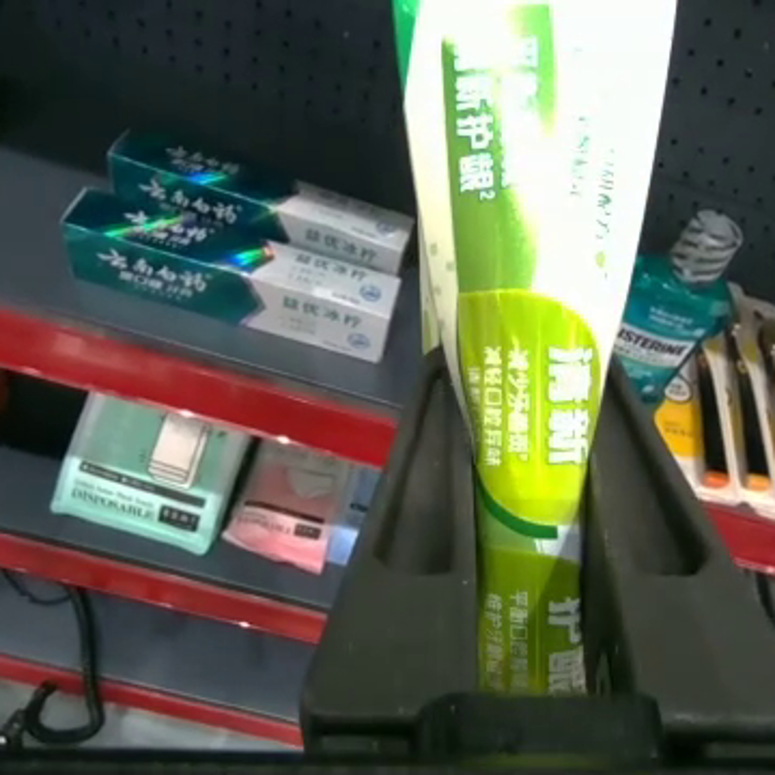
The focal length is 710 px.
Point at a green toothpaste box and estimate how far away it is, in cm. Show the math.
Position in the image: (149, 466)
Opposite edges: (69, 448), (226, 494)
Size in pixels = sqrt((226 - 69)^2 + (494 - 448)^2) = 164 px
Actual size: about 17.8 cm
Distance from the camera = focal length * actual size / size in pixels = 710 * 17.8 / 164 = 77.1 cm
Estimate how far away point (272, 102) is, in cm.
64.9
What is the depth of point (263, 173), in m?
0.519
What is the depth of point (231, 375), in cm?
46.8
